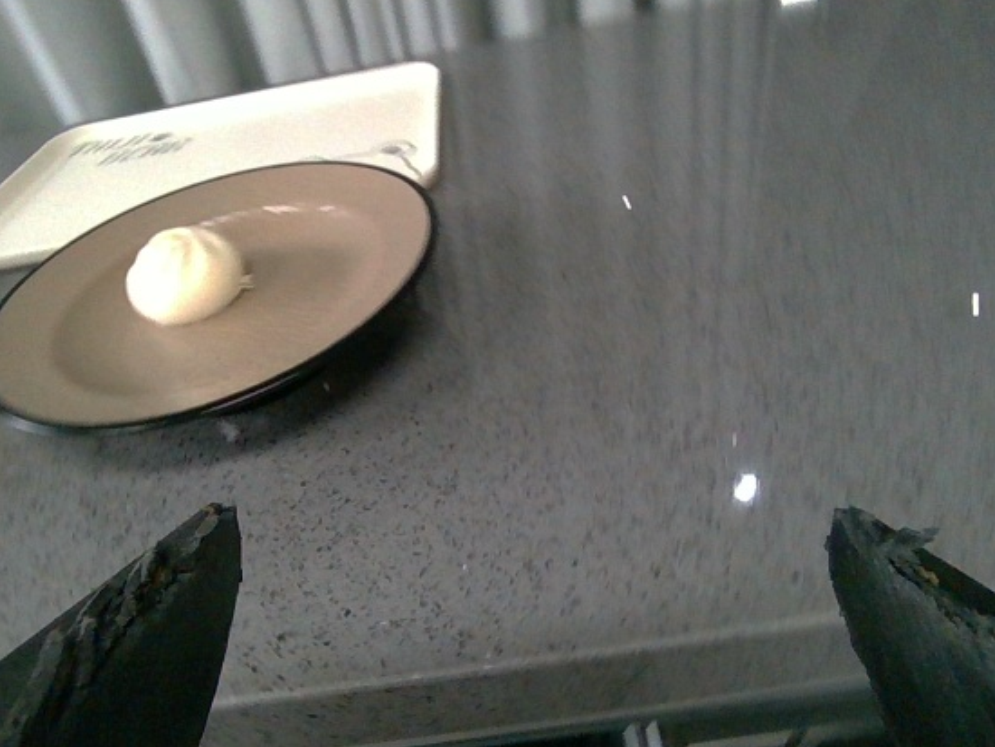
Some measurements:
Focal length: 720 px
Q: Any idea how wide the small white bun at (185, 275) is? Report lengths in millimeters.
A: 58 mm
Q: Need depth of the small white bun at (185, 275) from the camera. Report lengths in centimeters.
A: 34.7 cm
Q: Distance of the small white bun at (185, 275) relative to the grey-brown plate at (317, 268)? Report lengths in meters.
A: 0.068 m
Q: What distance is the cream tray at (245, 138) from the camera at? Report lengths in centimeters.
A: 62.2 cm
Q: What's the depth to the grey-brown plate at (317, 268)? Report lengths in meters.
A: 0.383 m
